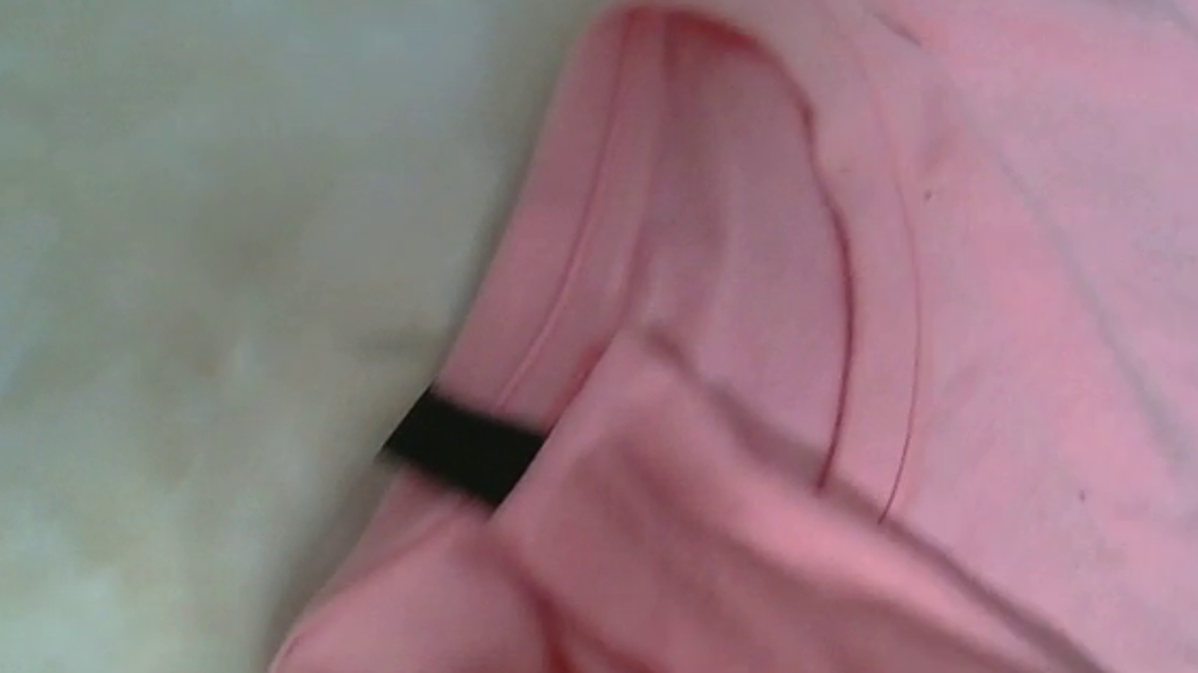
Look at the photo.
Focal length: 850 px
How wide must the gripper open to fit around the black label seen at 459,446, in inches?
0.6 in.
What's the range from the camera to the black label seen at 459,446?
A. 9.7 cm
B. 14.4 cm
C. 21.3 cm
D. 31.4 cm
B
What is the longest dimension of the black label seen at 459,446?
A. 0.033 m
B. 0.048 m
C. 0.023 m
C
